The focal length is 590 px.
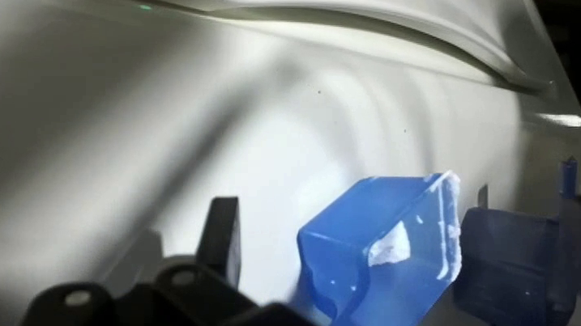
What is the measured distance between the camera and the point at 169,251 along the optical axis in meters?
0.211

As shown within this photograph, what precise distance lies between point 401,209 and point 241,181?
77 mm

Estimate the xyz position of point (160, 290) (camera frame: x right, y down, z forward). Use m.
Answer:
(-0.024, 0.024, 0.112)

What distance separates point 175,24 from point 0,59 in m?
0.062

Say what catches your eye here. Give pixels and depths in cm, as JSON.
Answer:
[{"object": "translucent blue scoop", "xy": [336, 237], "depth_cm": 25.4}]

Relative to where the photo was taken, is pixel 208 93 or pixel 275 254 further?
pixel 275 254

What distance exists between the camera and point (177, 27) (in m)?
0.206

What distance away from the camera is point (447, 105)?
14.59 inches

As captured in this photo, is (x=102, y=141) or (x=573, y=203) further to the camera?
(x=102, y=141)

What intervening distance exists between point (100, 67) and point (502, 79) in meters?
0.384

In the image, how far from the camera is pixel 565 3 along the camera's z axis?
1544 mm

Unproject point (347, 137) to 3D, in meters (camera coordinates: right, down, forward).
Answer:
(0.027, -0.012, 0.287)

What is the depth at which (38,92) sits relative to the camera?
0.170 m

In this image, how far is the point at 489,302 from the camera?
1.307 feet

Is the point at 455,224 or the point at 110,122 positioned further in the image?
the point at 455,224

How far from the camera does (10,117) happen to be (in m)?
0.164

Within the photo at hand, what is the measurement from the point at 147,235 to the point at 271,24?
0.102 metres

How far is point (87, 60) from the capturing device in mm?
181
